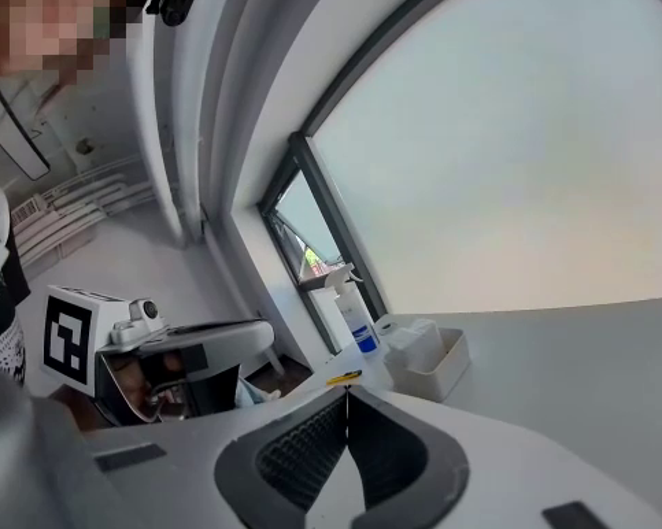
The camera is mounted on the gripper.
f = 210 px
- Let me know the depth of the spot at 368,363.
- ~0.48 meters.
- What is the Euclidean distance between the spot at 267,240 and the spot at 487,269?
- ~1.73 meters.
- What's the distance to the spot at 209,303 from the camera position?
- ~2.49 meters.
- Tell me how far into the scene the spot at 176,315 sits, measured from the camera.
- ~2.27 meters.
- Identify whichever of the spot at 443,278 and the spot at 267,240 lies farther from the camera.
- The spot at 267,240.
